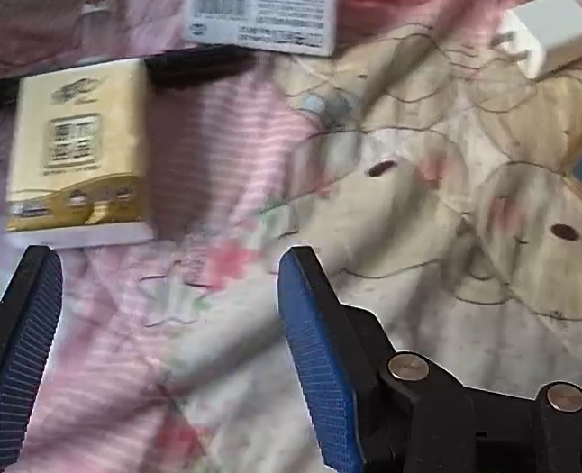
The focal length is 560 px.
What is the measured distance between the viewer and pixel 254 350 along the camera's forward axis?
194 mm

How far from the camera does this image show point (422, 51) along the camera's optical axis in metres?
0.244

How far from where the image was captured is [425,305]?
0.658 ft

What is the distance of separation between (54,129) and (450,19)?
19.2 centimetres

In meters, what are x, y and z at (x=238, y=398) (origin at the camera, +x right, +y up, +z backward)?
(-0.016, -0.057, -0.188)

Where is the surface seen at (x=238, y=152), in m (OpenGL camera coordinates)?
(-0.021, 0.034, -0.225)

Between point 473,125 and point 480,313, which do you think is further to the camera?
point 473,125

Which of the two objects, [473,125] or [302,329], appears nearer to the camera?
[302,329]

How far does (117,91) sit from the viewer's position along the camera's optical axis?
206 millimetres

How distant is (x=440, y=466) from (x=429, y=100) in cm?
19.3

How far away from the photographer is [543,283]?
0.669ft

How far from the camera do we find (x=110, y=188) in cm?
19.2

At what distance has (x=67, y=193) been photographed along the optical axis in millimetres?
190

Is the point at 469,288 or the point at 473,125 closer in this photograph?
the point at 469,288

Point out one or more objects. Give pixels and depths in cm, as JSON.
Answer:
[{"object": "tissue pack", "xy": [79, 150], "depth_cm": 19.6}, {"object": "charger", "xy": [548, 38], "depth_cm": 22.9}]

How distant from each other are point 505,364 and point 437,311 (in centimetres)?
3.4

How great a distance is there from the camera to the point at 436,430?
2.93 inches

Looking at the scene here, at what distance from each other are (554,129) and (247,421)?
17.6 cm
